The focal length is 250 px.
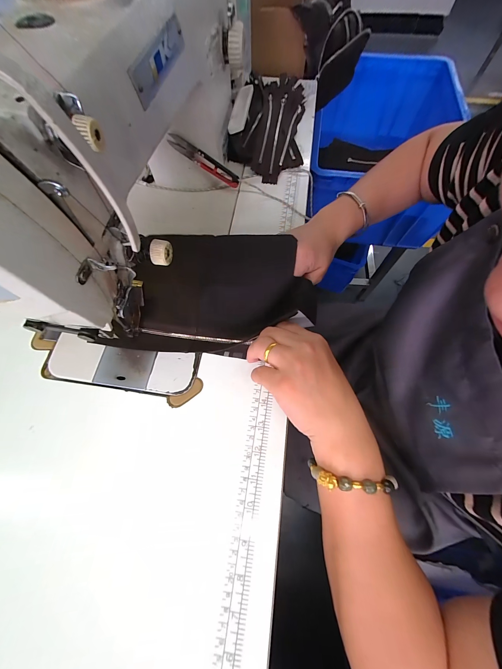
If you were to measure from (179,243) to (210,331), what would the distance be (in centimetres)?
12.9

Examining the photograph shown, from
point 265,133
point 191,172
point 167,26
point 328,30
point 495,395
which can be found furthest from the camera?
point 328,30

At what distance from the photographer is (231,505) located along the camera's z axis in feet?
0.818

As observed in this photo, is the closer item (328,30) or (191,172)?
(191,172)

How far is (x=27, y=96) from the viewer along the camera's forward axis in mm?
94

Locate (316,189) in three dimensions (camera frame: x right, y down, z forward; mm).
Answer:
(145, -321, 554)

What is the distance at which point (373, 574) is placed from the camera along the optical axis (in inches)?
7.50

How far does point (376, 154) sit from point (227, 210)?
0.669 meters

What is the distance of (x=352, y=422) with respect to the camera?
0.698 feet

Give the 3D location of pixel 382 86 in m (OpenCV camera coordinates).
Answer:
(0.376, -0.710, 0.717)

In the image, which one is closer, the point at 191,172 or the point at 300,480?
the point at 300,480

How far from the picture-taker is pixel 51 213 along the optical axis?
139 mm

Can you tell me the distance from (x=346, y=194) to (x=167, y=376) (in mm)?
339

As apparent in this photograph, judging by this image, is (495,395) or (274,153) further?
(274,153)

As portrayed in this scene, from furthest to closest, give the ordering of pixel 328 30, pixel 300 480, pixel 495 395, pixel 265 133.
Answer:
pixel 328 30 > pixel 265 133 > pixel 300 480 > pixel 495 395

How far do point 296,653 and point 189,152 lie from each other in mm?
1201

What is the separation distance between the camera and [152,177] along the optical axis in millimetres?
407

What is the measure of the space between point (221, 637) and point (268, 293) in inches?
12.64

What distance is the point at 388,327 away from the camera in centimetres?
31.6

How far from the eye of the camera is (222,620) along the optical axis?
215 mm

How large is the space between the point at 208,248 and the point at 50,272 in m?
0.209

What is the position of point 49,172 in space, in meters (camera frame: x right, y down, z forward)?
(-0.109, -0.088, 0.136)

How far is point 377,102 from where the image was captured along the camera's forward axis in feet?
2.460
